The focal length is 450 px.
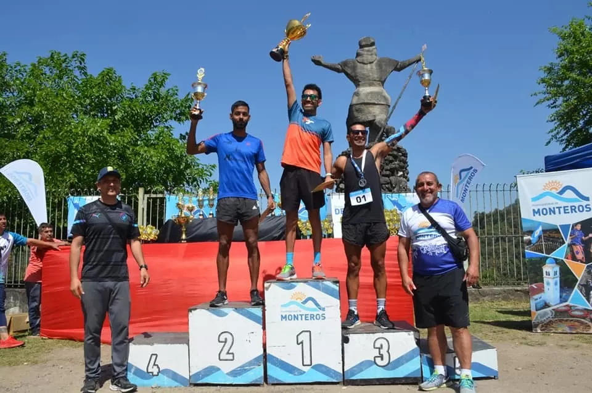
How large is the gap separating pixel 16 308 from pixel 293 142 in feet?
26.5

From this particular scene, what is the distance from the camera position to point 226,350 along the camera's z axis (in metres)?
4.08

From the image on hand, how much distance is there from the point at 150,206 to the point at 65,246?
3288 millimetres

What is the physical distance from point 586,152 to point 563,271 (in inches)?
68.0

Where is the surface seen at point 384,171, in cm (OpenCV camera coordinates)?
(226, -64, 1151)

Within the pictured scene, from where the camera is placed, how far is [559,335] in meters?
6.01

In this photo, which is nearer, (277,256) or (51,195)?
(277,256)

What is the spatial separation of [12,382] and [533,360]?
5.26 metres

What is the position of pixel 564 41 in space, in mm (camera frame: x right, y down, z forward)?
(9453, -5459, 15844)

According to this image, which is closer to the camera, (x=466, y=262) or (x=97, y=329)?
(x=97, y=329)

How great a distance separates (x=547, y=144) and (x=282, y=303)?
55.4 ft

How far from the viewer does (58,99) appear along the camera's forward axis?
16.6 m

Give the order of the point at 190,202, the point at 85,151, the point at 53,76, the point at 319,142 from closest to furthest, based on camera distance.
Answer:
the point at 319,142 < the point at 190,202 < the point at 85,151 < the point at 53,76

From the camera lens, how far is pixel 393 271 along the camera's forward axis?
6168 mm

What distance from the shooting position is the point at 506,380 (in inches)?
160

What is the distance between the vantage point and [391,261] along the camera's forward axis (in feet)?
20.4

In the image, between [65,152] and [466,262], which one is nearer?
[466,262]

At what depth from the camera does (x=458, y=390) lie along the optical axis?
12.0 feet

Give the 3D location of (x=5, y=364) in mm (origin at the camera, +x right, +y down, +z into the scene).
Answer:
(-3241, 1870, 5027)

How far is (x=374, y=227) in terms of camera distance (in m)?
4.04

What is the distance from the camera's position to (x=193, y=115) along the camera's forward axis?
13.4ft

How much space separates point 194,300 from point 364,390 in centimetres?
294

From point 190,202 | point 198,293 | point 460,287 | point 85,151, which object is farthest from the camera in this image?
point 85,151
